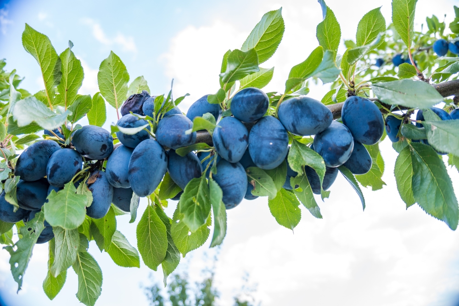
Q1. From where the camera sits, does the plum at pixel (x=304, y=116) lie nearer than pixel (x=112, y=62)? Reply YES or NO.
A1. YES.

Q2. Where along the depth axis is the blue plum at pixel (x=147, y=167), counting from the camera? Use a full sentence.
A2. The distance from the camera to the blue plum at pixel (x=147, y=167) is 28.7 cm.

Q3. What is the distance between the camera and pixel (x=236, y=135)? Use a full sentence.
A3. Pixel (x=236, y=135) is at a depth of 29.1 cm.

